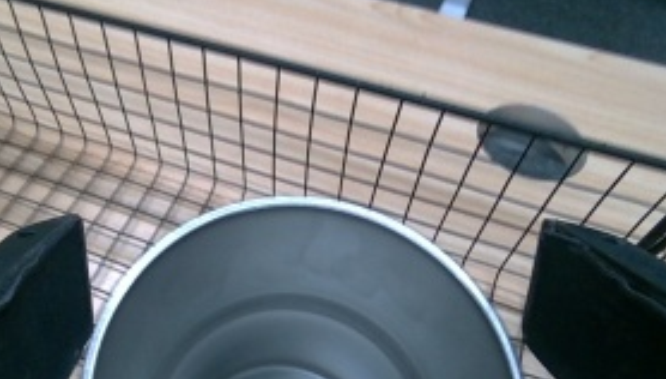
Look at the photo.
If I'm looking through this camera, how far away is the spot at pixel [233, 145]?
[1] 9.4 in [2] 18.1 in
1
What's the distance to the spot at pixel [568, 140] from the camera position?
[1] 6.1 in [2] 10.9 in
1
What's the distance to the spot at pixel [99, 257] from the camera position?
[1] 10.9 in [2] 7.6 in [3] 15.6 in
2
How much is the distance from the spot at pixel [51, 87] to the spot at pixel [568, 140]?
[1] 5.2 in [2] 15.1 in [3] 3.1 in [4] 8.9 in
4
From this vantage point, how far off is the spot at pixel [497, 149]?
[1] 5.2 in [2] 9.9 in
2
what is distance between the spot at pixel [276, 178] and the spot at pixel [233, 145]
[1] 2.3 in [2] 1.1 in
2
